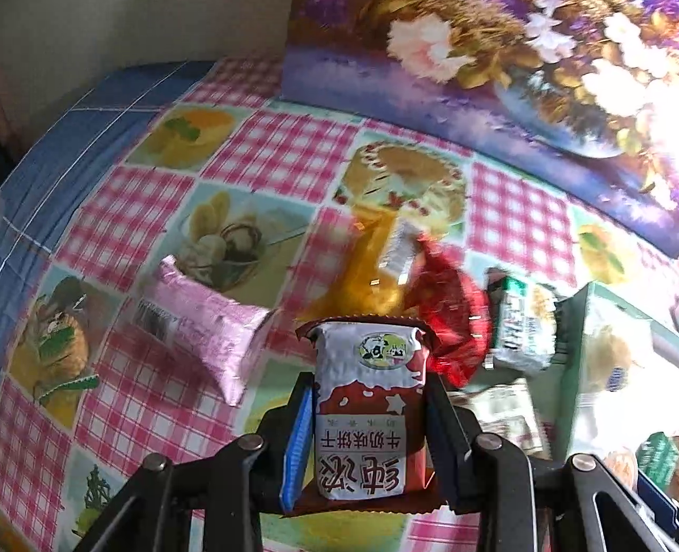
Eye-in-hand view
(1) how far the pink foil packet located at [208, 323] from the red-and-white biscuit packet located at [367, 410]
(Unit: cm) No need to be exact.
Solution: Around 11 centimeters.
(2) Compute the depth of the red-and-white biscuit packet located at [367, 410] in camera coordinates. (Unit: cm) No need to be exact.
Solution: 10 centimeters, roughly.
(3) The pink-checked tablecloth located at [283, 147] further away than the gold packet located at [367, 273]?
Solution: Yes
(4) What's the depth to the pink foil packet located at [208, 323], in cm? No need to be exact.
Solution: 17 centimeters, roughly.
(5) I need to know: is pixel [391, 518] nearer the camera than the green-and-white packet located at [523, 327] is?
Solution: Yes
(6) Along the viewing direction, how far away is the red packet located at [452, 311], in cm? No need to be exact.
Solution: It's about 18 centimeters away.
